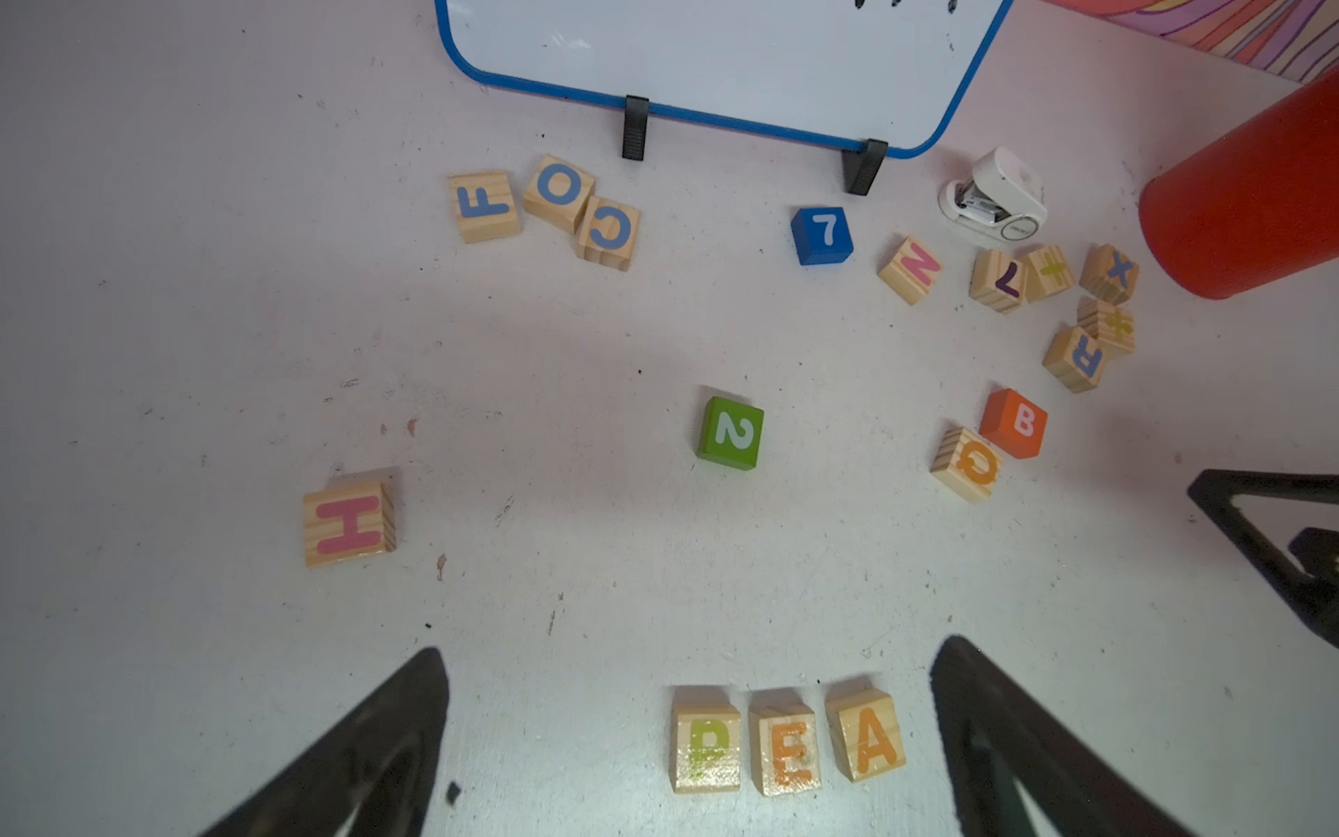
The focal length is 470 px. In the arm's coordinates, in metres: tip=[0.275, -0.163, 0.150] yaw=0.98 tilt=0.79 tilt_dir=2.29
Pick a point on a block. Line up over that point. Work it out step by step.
Block: pixel (346, 515)
Spot straight below the gripper: (600, 608)
Error right in the picture ≈ -0.110 m
Error up in the picture ≈ 0.039 m
Picture right, in the arm's axes = (cos(yaw), sin(yaw)) = (cos(0.98), sin(0.98)) = (0.557, 0.830)
Picture up, in the arm's axes = (-sin(yaw), cos(yaw)) = (-0.830, 0.557)
Move = error right × picture right + error up × picture up = -0.110 × (0.557, 0.830) + 0.039 × (-0.830, 0.557) = (-0.094, -0.070) m
Target = tip + move = (0.275, -0.163) + (-0.094, -0.070) = (0.181, -0.233) m
Distance to move = √((-0.094)² + (-0.070)²) = 0.117 m
Lined up to begin with (within 0.02 m)? 0.117 ≥ 0.02, so no
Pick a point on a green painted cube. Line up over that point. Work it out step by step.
Green painted cube: pixel (732, 425)
Spot straight below the gripper: (600, 608)
Error right in the picture ≈ 0.063 m
Error up in the picture ≈ 0.083 m
Picture right, in the arm's axes = (cos(yaw), sin(yaw)) = (cos(0.98), sin(0.98)) = (0.557, 0.830)
Picture up, in the arm's axes = (-sin(yaw), cos(yaw)) = (-0.830, 0.557)
Move = error right × picture right + error up × picture up = 0.063 × (0.557, 0.830) + 0.083 × (-0.830, 0.557) = (-0.034, 0.099) m
Target = tip + move = (0.275, -0.163) + (-0.034, 0.099) = (0.241, -0.064) m
Distance to move = √((-0.034)² + 0.099²) = 0.105 m
Lined up to begin with (within 0.02 m)? 0.105 ≥ 0.02, so no
